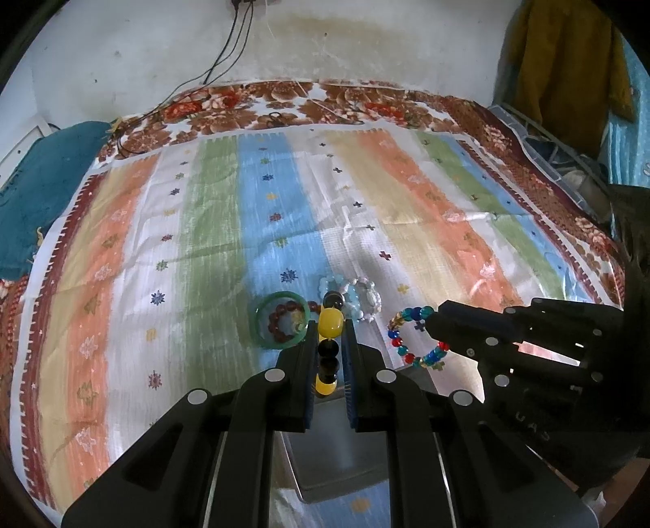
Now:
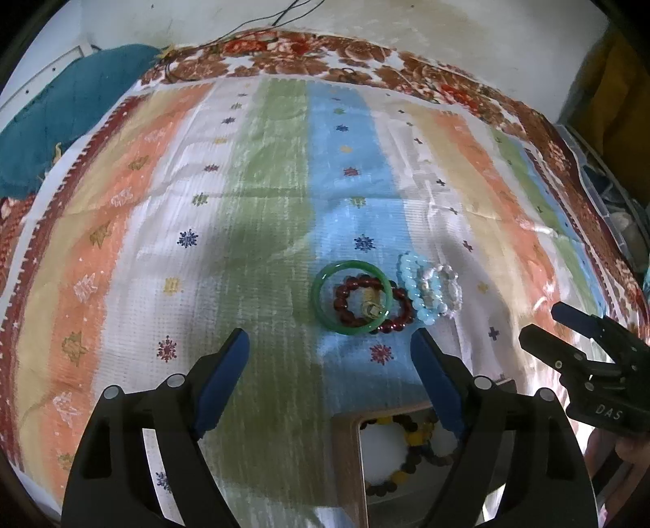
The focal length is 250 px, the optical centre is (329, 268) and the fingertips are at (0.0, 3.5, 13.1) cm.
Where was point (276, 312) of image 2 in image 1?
[227, 341]
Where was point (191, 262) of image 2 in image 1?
[162, 315]
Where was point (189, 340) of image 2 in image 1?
[169, 371]
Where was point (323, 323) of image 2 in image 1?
[262, 344]
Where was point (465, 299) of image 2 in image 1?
[385, 302]
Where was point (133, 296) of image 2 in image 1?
[125, 348]
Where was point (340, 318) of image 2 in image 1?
[274, 338]
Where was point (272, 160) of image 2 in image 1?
[211, 222]
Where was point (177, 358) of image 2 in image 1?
[163, 384]
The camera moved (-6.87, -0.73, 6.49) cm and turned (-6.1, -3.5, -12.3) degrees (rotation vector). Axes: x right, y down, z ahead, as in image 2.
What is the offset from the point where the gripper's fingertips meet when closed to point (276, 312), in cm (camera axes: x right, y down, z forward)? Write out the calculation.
Match in image 1: (227, 341)
Lens distortion: too large to triangulate
Estimated depth ≈ 21.3 cm
Right of the camera ≈ -4.7 cm
Down from the camera ≈ 3.9 cm
From the fingertips = (right, down, depth) − fingertips = (-4.7, 3.9, 21.3) − (0.0, 3.5, 13.1) = (-4.7, 0.4, 8.2) cm
Between the fingers? no
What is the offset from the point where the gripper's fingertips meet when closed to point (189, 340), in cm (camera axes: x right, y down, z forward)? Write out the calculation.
Match in image 1: (169, 371)
Lens distortion: too large to triangulate
Estimated depth ≈ 18.0 cm
Right of the camera ≈ -11.7 cm
Down from the camera ≈ 6.1 cm
From the fingertips = (right, down, depth) − fingertips = (-11.7, 6.1, 18.0) − (0.0, 3.5, 13.1) = (-11.7, 2.6, 4.9) cm
Between the fingers? no
